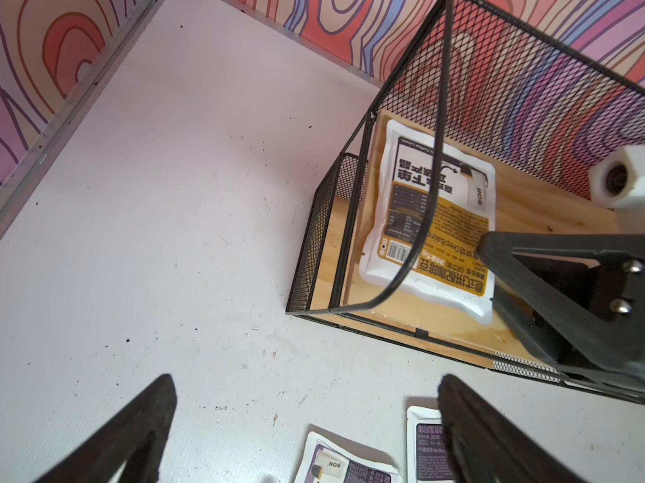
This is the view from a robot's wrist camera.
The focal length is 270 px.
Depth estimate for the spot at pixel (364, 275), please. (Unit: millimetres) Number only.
178

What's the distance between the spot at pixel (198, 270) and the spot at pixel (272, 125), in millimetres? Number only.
209

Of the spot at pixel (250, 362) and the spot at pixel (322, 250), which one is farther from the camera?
spot at pixel (250, 362)

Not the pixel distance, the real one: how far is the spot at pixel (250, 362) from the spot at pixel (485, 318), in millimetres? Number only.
235

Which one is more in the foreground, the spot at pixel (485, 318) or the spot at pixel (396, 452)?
spot at pixel (485, 318)

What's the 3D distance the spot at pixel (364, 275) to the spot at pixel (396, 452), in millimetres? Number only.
272

